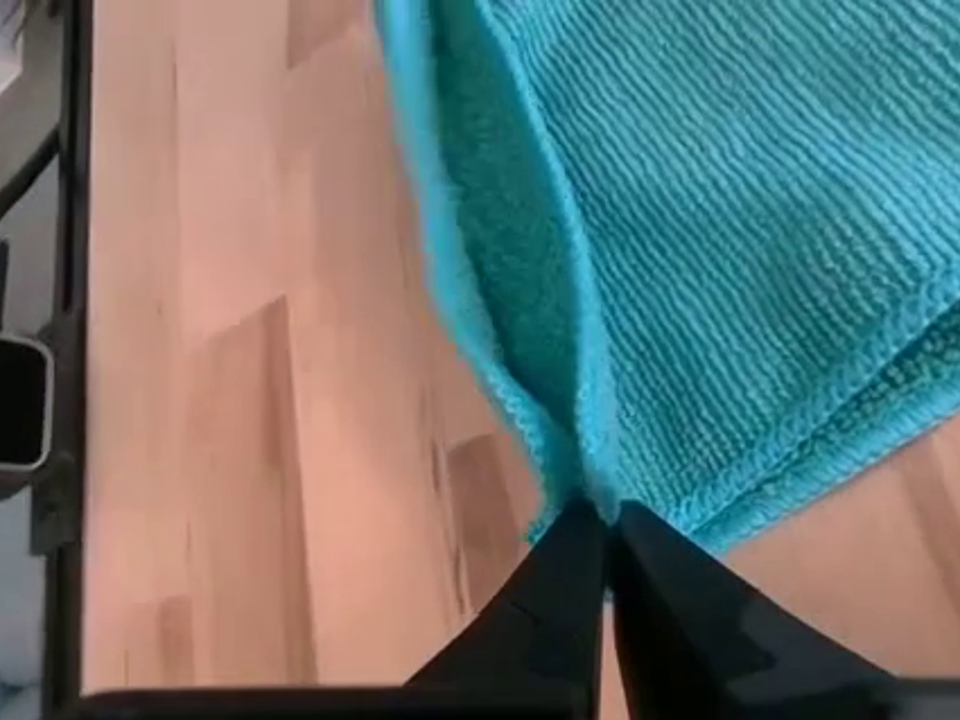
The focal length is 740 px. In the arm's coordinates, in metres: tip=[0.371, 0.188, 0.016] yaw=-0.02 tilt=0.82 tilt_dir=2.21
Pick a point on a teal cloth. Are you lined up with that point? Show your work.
Teal cloth: pixel (791, 206)
Spot straight below the gripper: (665, 543)
Offset right in the image ≈ 0.028 m
Offset up in the image ≈ 0.056 m
Image right, in the arm's axes = (cos(yaw), sin(yaw)) = (cos(-0.02), sin(-0.02)) = (1.000, -0.020)
Image up, in the arm's axes = (-sin(yaw), cos(yaw)) = (0.020, 1.000)
Move = offset right * image right + offset up * image up = 0.028 * (1.000, -0.020) + 0.056 * (0.020, 1.000) = (0.029, 0.055) m
New position = tip + move = (0.371, 0.188) + (0.029, 0.055) = (0.400, 0.243) m
Distance to move = sqrt(0.029^2 + 0.055^2) = 0.062 m
Lined up (within 0.02 m)? 0.062 >= 0.02, so no
